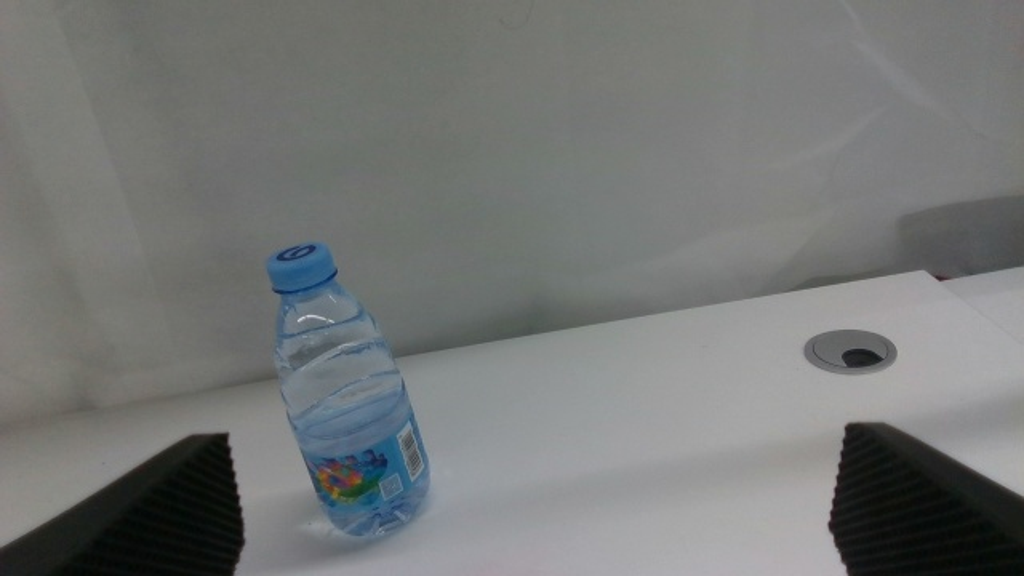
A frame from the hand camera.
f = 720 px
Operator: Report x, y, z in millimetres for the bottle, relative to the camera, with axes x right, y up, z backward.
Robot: [-81, -47, -369]
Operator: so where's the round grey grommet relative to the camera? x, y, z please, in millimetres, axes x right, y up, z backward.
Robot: [231, -40, -491]
